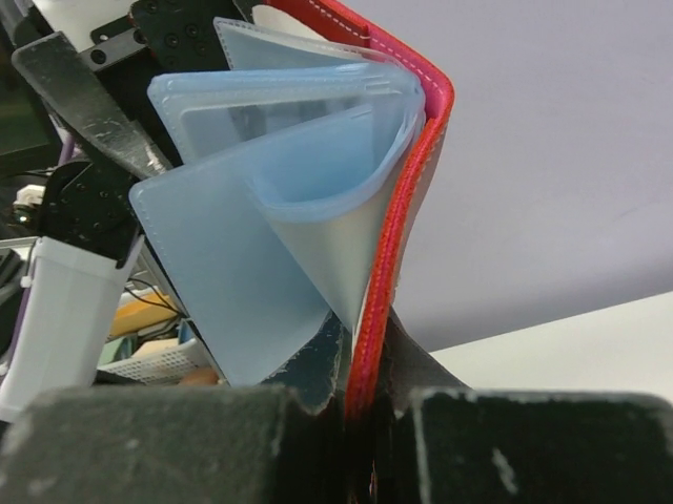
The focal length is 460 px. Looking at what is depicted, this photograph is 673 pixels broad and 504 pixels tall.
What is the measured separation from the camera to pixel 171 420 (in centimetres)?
3.4

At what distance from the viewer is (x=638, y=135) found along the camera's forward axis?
0.610 metres

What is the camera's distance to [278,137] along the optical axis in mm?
94

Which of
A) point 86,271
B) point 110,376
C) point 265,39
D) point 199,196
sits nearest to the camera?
point 199,196

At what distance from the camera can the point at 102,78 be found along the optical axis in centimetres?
19.1

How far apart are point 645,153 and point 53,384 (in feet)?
2.475

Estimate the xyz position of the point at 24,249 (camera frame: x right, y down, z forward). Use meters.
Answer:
(-0.381, -0.003, 0.581)

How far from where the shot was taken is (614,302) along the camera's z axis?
2.454 feet

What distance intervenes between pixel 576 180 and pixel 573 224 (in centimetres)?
7.3

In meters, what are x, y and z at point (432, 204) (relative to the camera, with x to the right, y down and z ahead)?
(0.145, -0.072, 0.672)

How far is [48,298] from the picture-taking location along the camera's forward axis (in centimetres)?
33.6

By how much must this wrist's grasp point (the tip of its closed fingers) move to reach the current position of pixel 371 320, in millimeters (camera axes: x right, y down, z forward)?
(-2, -4, -61)

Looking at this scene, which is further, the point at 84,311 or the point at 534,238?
the point at 534,238

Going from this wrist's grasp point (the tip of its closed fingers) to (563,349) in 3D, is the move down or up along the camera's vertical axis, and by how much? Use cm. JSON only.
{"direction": "down", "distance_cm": 13.1}

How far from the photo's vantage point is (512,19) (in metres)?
0.545

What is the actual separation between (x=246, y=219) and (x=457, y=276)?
674mm

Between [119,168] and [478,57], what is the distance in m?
0.514

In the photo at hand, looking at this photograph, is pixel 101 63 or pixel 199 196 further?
pixel 101 63

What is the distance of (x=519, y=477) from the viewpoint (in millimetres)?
29

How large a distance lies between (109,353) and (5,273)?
42.7 centimetres

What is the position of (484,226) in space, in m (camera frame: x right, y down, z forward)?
(0.229, -0.040, 0.688)

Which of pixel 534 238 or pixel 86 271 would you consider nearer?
pixel 86 271

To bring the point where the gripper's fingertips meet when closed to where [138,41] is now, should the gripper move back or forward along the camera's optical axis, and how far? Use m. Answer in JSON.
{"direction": "forward", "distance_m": 0.053}

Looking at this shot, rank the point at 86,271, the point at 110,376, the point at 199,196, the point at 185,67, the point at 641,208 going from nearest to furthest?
the point at 199,196
the point at 185,67
the point at 86,271
the point at 110,376
the point at 641,208

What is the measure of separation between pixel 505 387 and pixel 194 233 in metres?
0.647

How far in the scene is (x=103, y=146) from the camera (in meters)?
0.178

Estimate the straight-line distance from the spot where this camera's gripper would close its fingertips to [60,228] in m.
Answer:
0.249
